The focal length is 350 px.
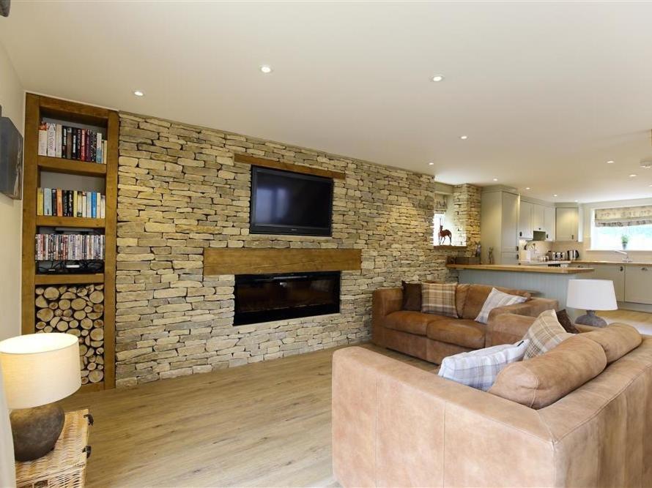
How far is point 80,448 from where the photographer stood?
166 centimetres

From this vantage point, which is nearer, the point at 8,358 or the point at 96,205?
the point at 8,358

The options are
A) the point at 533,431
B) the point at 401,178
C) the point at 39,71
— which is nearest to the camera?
the point at 533,431

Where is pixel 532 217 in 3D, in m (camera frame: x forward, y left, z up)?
(8.20, -4.84, 0.62)

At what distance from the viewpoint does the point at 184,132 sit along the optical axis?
3527 millimetres

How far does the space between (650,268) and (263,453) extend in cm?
859

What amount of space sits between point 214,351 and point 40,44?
2875 millimetres

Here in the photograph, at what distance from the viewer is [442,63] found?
7.40 ft

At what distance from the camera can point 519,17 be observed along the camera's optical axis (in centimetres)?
179

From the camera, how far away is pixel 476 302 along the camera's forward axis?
4.28 metres

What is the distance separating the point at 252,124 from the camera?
3.52 meters

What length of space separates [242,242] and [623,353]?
128 inches

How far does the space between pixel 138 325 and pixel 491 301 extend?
12.2 ft

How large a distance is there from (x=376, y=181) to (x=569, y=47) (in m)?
3.12

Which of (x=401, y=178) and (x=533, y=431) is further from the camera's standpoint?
(x=401, y=178)

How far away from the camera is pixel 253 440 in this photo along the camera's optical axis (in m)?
2.38

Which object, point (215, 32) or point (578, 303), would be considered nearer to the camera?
point (215, 32)

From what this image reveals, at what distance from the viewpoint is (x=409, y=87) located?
2604 millimetres

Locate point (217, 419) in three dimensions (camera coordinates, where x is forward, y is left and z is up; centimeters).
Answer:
(265, 82, -133)

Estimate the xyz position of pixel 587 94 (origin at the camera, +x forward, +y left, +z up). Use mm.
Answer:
(2666, -1990, 1135)

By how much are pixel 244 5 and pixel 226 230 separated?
2359 mm

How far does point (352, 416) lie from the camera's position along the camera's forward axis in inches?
67.5

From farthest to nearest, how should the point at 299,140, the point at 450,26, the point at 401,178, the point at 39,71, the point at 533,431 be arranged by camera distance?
the point at 401,178 > the point at 299,140 > the point at 39,71 > the point at 450,26 > the point at 533,431
